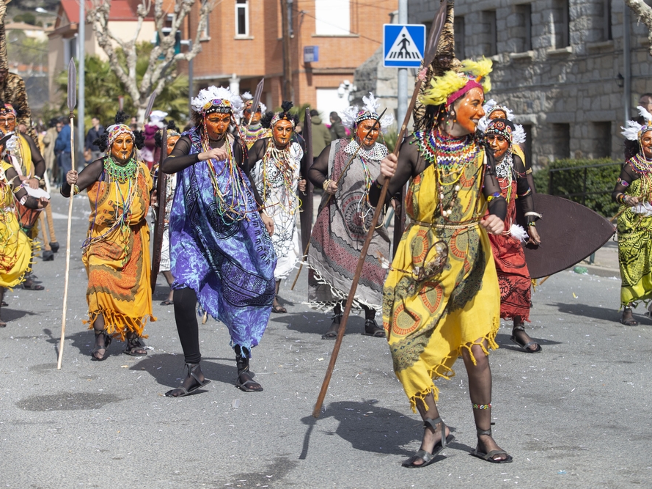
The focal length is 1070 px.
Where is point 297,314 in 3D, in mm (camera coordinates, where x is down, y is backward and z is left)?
(696, -10539, 283)

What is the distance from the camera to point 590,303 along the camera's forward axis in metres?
11.1

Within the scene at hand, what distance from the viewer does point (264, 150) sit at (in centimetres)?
1068

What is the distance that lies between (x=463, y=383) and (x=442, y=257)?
2158 mm

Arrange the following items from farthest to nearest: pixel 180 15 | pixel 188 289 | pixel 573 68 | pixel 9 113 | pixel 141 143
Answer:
pixel 180 15, pixel 573 68, pixel 9 113, pixel 141 143, pixel 188 289

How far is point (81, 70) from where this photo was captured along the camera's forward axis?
3326 cm

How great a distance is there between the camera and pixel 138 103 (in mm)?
30021

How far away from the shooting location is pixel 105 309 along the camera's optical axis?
8189mm

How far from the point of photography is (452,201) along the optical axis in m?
5.45

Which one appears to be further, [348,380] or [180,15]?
[180,15]

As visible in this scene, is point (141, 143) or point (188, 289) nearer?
point (188, 289)

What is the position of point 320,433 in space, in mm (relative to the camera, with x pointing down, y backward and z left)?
(1077, -6070, 33)

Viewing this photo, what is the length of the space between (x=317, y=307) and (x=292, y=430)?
3.24 metres

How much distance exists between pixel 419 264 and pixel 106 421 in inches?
87.8

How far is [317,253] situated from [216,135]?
2.35 metres

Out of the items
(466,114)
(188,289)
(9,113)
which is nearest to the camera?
(466,114)

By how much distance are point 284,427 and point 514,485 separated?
1609 millimetres

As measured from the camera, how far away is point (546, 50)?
24510mm

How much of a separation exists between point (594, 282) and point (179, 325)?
718 cm

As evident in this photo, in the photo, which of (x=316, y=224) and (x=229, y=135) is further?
(x=316, y=224)

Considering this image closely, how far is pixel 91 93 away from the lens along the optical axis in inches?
1499

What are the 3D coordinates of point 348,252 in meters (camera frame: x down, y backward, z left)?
(0.07, -9.17, -0.19)

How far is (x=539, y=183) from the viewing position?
2082cm
